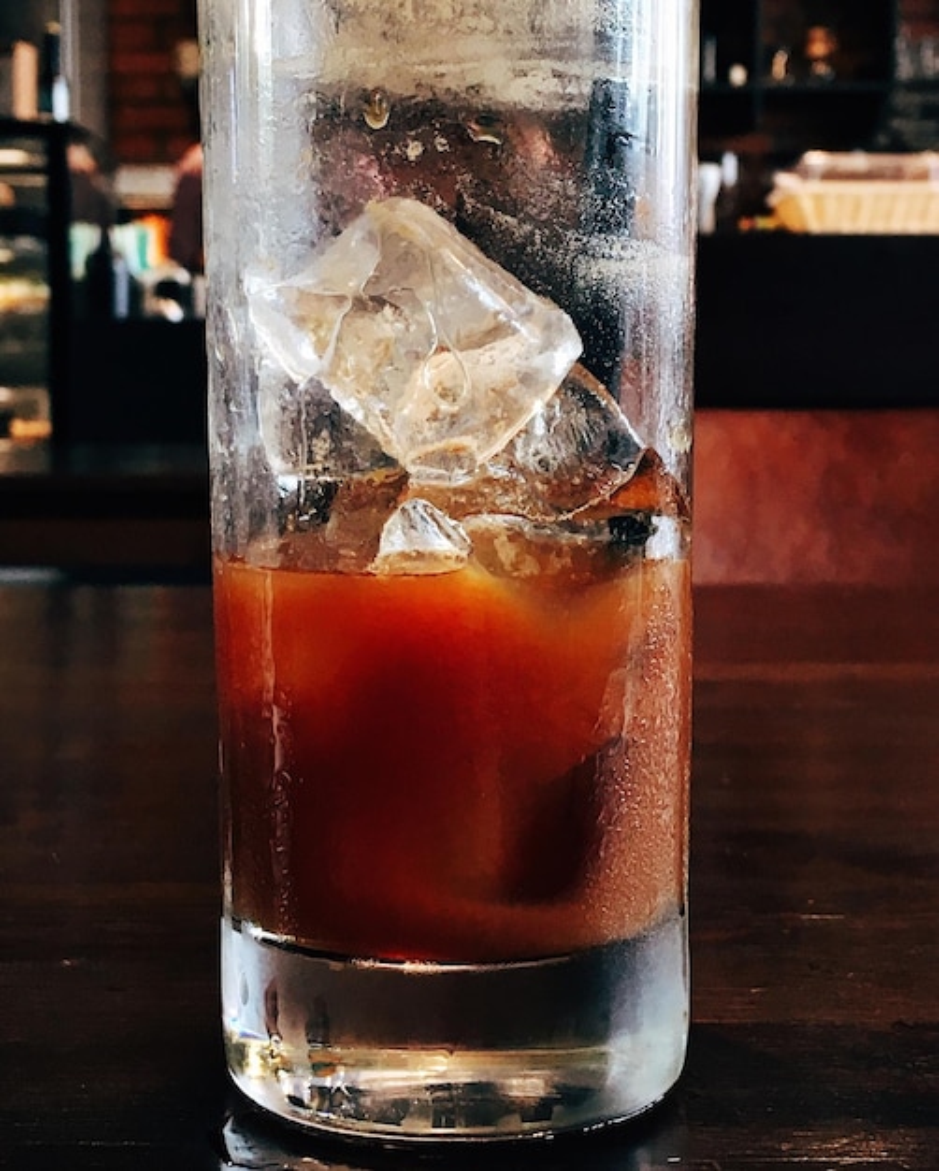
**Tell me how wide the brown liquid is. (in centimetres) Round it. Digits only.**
6

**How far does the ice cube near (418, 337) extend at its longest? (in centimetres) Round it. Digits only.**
4

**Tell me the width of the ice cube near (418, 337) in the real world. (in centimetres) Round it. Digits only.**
3

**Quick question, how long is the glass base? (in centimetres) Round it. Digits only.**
6

